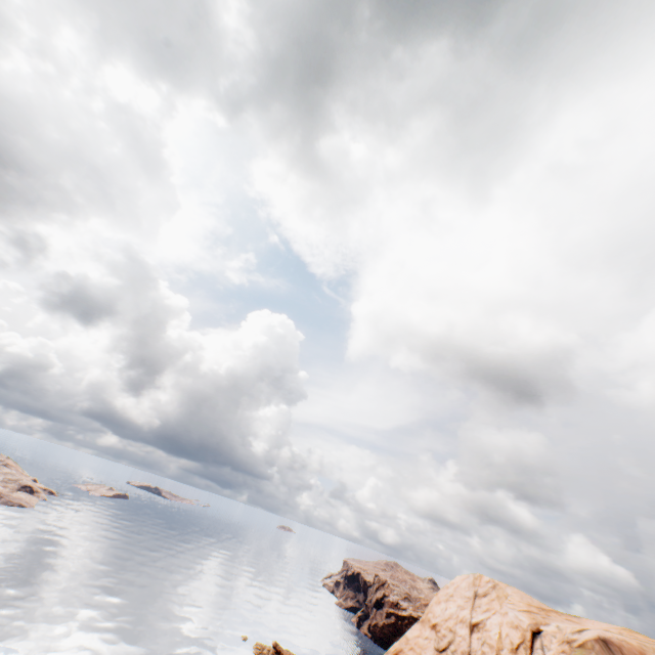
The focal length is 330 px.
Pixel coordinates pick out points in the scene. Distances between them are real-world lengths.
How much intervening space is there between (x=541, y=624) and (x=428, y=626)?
2112 cm

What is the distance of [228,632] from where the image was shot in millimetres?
72562

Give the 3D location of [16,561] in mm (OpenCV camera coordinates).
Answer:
(-69710, 52484, 73500)

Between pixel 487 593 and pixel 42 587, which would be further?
pixel 42 587

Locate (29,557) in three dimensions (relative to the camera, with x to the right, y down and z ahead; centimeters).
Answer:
(-7060, 5437, 7750)

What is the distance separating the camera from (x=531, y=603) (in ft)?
135

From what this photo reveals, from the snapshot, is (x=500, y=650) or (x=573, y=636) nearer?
(x=573, y=636)

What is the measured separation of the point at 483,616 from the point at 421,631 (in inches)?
435

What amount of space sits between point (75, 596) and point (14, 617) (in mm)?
14540

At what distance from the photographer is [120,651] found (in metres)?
54.4

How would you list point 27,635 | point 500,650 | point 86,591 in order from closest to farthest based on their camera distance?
point 500,650
point 27,635
point 86,591

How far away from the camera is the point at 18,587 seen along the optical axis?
207 ft

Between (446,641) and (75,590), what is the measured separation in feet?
246

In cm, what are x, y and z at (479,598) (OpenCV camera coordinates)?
(2230, 3973, 4806)

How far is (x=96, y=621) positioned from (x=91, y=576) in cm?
2269

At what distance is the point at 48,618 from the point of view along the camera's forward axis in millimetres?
56812

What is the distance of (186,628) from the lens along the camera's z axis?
225ft

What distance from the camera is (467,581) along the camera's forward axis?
171 feet

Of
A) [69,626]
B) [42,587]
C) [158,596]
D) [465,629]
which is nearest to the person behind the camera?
[465,629]

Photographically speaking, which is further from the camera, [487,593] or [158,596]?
[158,596]

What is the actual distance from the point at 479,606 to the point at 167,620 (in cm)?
6388

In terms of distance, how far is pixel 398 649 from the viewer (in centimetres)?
4994

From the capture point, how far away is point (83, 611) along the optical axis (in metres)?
62.4
